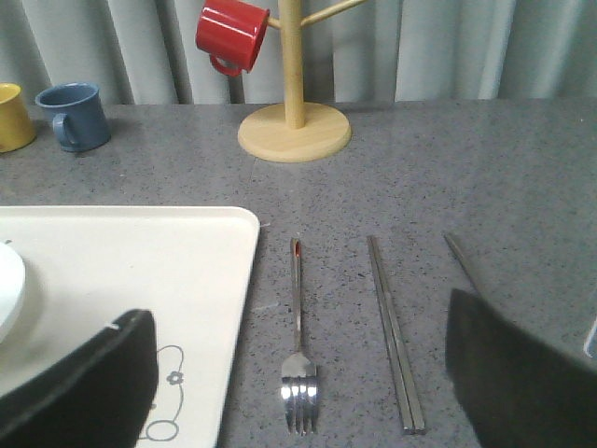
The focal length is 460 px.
Give the depth of the point at (532, 410) relative to the camera. Measure in m.
~0.081 m
Give the depth of the point at (86, 34) relative to the camera. Measure in m.
~0.660 m
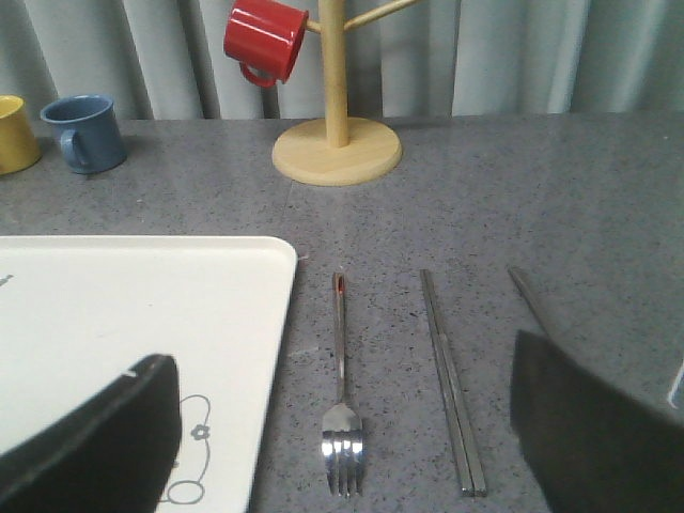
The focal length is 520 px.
Give the depth of the point at (544, 242) relative to the camera. Measure in m.
~0.463 m
Give the depth of the point at (526, 25) relative to the camera. Measure in m.
~0.626 m
